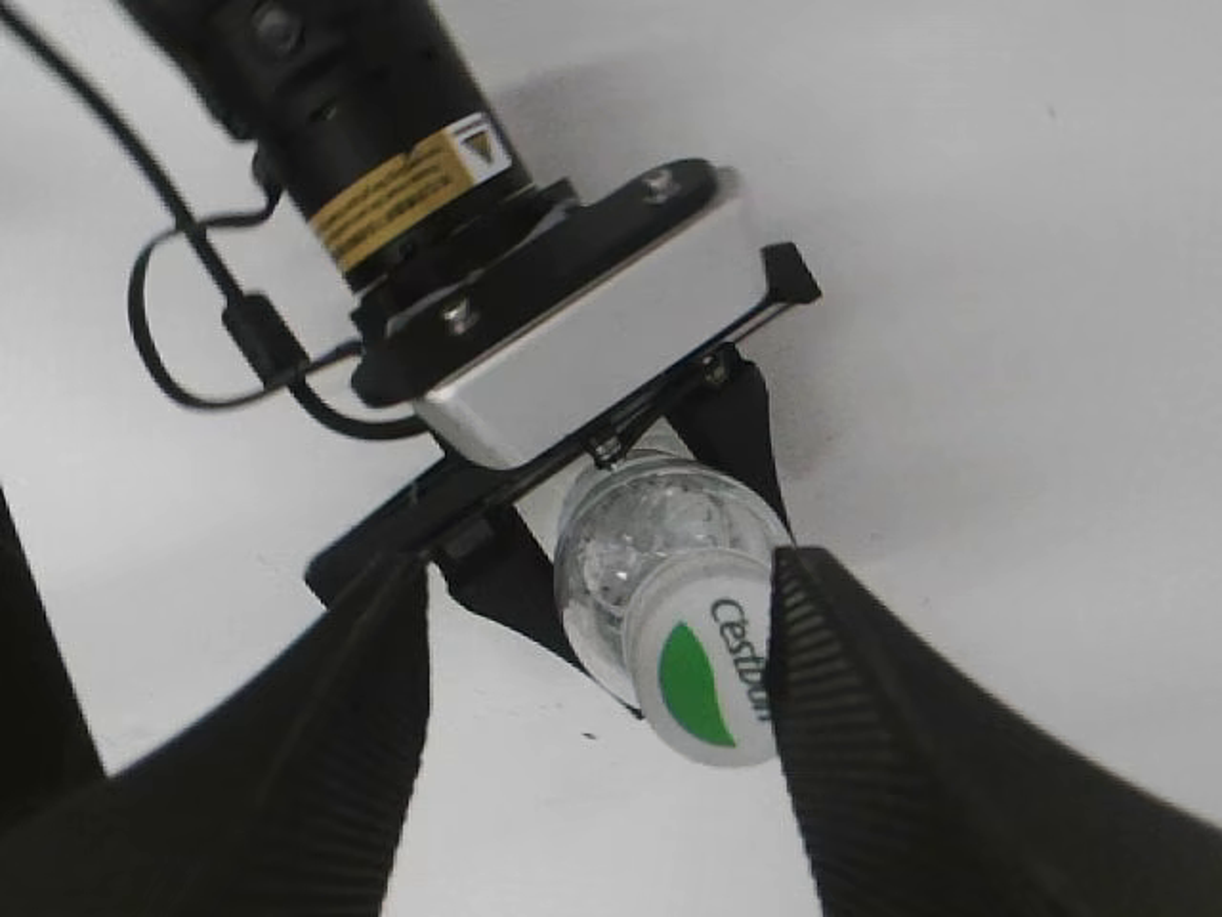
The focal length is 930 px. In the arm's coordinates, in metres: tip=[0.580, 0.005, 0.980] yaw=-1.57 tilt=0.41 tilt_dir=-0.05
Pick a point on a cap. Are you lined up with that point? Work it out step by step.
Cap: at (711, 673)
Where the gripper would land: (590, 526)
Offset right in the image ≈ 0.017 m
Offset up in the image ≈ -0.014 m
Image right, in the arm's axes = (cos(yaw), sin(yaw)) = (cos(-1.57), sin(-1.57)) = (0.001, -1.000)
Image up, in the arm's axes = (-sin(yaw), cos(yaw)) = (1.000, 0.001)
Move = offset right · image right + offset up · image up = 0.017 · (0.001, -1.000) + (-0.014) · (1.000, 0.001) = (-0.014, -0.017) m
Goal = tip + move = (0.580, 0.005) + (-0.014, -0.017) = (0.566, -0.012) m
Length of the move = √((-0.014)² + (-0.017)²) = 0.022 m
Lined up (within 0.02 m)? 0.022 ≥ 0.02, so no
